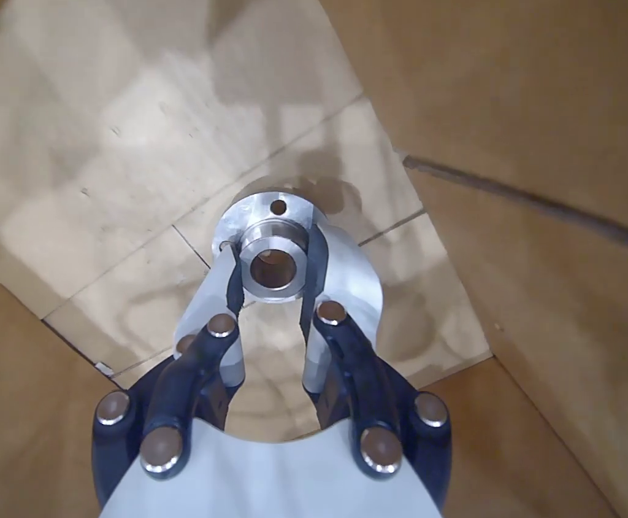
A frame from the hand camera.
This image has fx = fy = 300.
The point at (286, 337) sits 181 mm from the camera.
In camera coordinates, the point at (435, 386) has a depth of 204 mm.
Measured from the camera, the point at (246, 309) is 171 mm away.
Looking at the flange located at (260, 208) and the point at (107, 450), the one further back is the flange located at (260, 208).
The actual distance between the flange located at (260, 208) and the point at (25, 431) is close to 162 mm.
